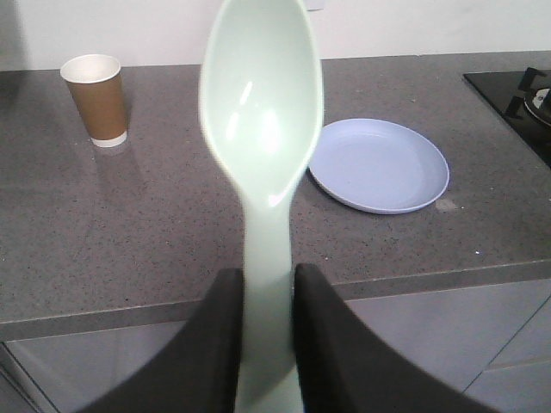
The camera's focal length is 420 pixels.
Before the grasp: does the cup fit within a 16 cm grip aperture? Yes
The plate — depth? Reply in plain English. Depth: 70.3 cm.
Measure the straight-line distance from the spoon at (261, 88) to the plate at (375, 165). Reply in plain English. 58.0 cm
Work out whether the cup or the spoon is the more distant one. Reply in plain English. The cup is farther.
